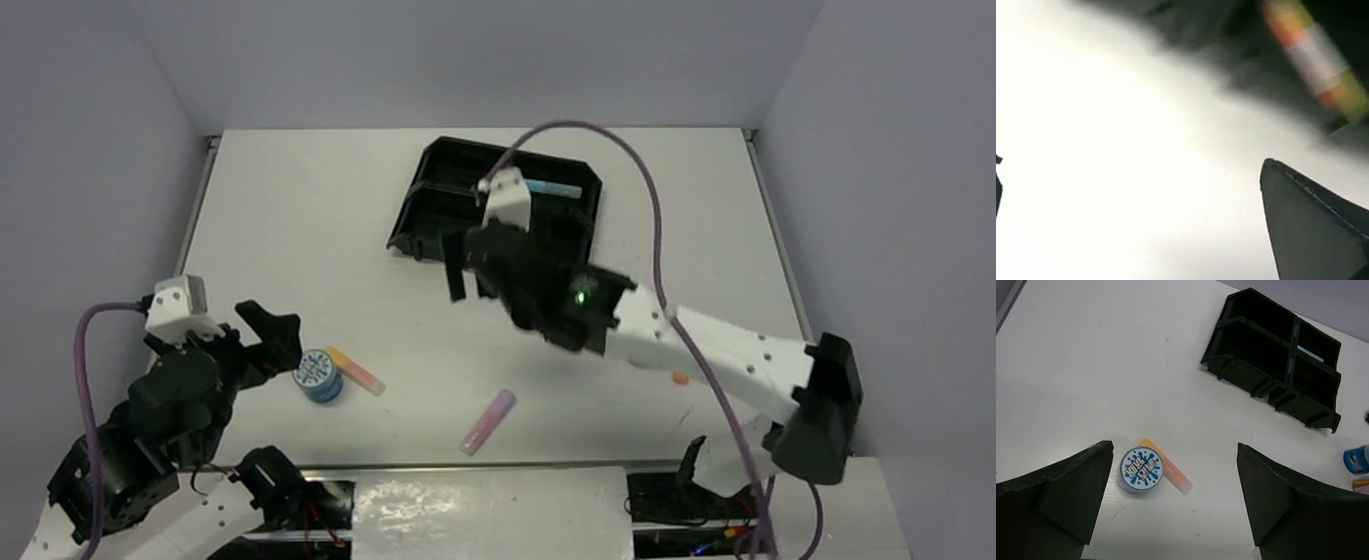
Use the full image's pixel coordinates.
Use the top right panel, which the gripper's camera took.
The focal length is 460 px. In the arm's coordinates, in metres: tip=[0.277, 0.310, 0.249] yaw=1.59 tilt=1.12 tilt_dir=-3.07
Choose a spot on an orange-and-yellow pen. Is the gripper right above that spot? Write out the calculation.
Orange-and-yellow pen: at (1311, 52)
Where the gripper would land: (1170, 207)
Error right in the picture: about 0.121 m
Error up in the picture: about 0.129 m
Picture right, in the arm's axes = (cos(yaw), sin(yaw)) = (cos(1.59), sin(1.59)) = (-0.019, 1.000)
Picture up, in the arm's axes = (-sin(yaw), cos(yaw)) = (-1.000, -0.019)
Move = error right * picture right + error up * picture up = 0.121 * (-0.019, 1.000) + 0.129 * (-1.000, -0.019) = (-0.131, 0.119) m
Target = tip + move = (0.277, 0.310) + (-0.131, 0.119) = (0.146, 0.429) m
Distance to move = sqrt((-0.131)^2 + 0.119^2) = 0.177 m
Lined up (within 0.02 m)? 0.177 >= 0.02, so no
